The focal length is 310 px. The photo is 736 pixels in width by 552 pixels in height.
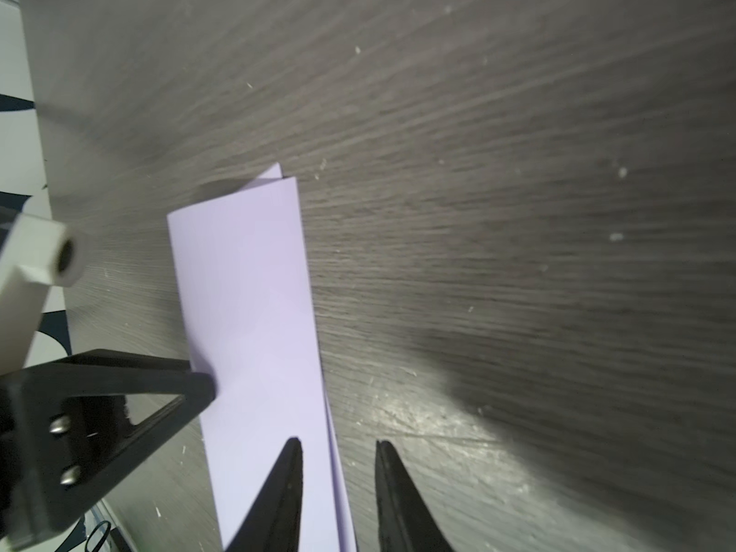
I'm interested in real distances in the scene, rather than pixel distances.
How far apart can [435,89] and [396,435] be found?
0.118 metres

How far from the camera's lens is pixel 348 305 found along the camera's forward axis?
0.130 meters

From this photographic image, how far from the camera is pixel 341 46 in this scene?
118mm

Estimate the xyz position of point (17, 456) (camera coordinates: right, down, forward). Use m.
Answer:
(-0.143, 0.069, 0.111)

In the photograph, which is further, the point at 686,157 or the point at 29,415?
the point at 29,415

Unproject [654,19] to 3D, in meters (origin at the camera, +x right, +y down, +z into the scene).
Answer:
(0.062, -0.052, 0.074)

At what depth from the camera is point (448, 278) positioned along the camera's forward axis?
0.105 meters

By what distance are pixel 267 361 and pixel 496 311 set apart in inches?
4.33

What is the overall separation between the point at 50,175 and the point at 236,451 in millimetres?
519

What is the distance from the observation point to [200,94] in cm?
17.4

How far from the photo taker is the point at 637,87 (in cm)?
7.7

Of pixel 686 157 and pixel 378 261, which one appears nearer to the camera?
pixel 686 157

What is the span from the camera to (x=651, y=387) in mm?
81

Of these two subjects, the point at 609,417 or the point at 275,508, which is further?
the point at 609,417

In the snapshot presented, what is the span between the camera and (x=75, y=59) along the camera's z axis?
296 millimetres

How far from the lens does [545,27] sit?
84mm

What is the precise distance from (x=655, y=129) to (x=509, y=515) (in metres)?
0.107
